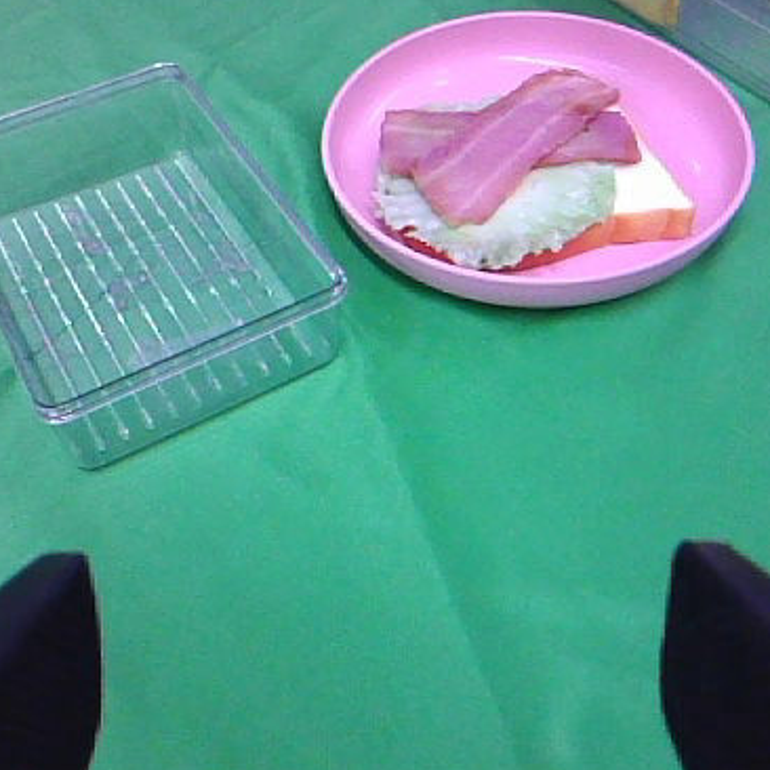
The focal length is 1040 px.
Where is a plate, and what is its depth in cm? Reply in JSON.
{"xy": [472, 57], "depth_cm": 57.9}
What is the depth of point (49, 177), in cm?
53.7
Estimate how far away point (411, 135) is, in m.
0.513
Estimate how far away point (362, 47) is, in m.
0.621
